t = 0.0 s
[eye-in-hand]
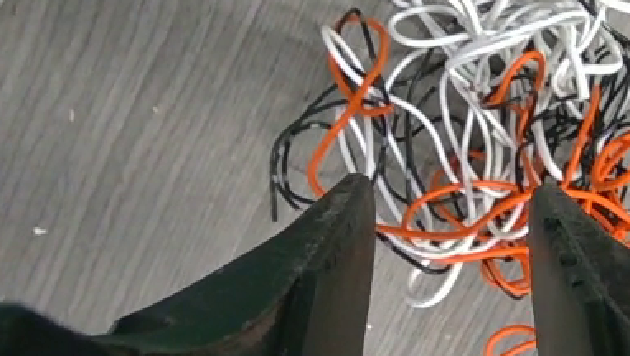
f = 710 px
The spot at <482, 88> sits 20 cm from the camera.
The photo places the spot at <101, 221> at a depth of 23 cm.
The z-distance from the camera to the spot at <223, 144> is 23 cm.
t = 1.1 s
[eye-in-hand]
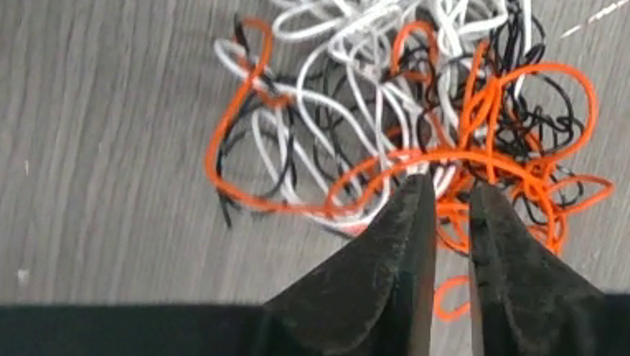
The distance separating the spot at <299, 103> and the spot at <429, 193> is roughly 11 cm.
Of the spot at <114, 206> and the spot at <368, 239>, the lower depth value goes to the spot at <368, 239>.
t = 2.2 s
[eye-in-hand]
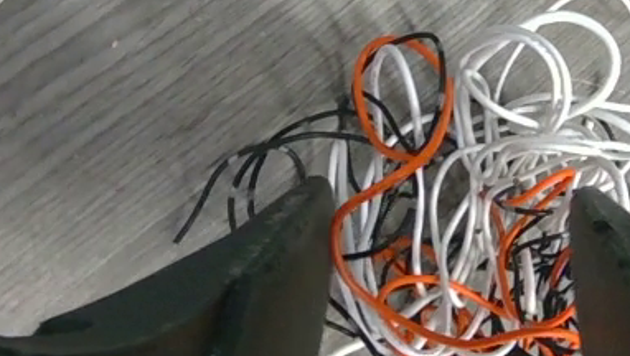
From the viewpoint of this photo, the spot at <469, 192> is 19 cm away.
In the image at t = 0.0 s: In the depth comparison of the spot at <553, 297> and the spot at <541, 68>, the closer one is the spot at <553, 297>.
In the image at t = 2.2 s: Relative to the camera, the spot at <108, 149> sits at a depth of 17 cm.
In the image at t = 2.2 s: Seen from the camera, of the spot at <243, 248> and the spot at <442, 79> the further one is the spot at <442, 79>.
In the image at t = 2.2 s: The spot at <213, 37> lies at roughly 17 cm from the camera.
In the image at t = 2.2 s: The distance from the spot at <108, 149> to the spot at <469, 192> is 9 cm.
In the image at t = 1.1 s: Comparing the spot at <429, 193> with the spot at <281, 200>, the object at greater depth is the spot at <281, 200>.
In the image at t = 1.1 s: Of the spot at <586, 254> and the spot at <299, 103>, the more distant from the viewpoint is the spot at <586, 254>.
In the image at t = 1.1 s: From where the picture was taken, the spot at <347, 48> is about 22 cm away.
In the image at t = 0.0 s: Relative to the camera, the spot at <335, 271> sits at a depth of 10 cm.
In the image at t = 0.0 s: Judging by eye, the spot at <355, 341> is 12 cm from the camera.
